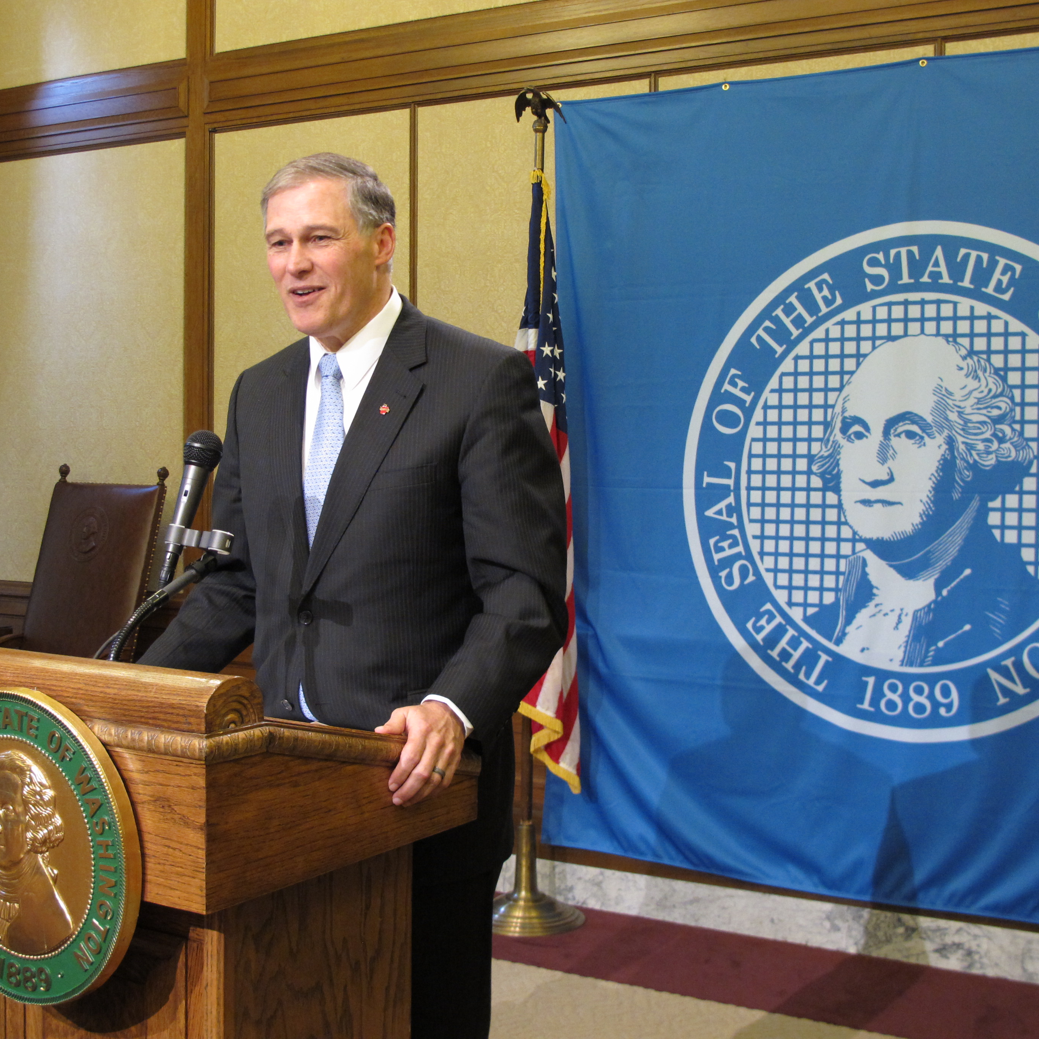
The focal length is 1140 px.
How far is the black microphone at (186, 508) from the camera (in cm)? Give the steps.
Edges: (191, 434), (173, 578)
Real size parallel to the image plane ≈ 18.8 cm
Size in pixels = √((191 - 173)² + (578 - 434)²) = 145 px
Depth = focal length × real size / size in pixels = 1140 × 18.8 / 145 = 147.8 cm
